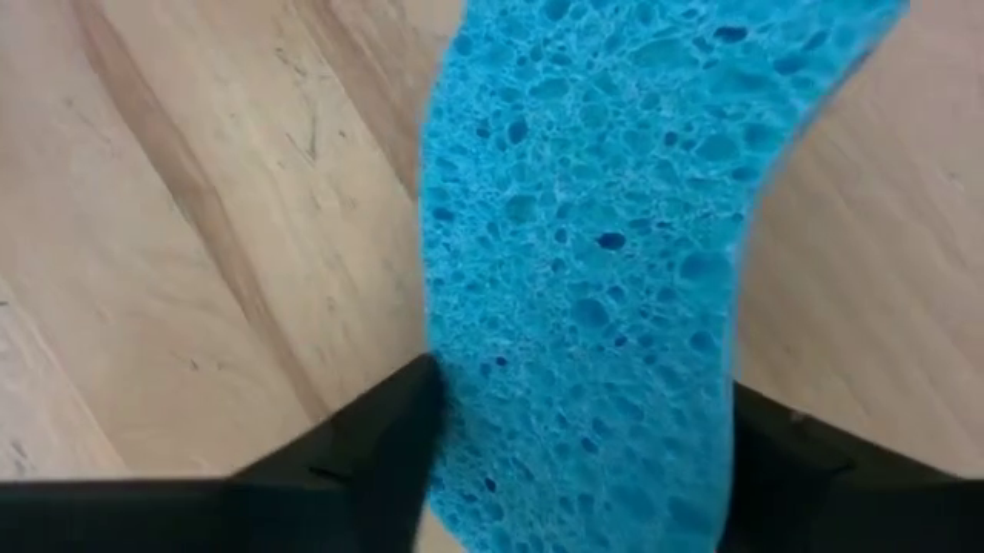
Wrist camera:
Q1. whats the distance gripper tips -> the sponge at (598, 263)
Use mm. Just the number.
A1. 42

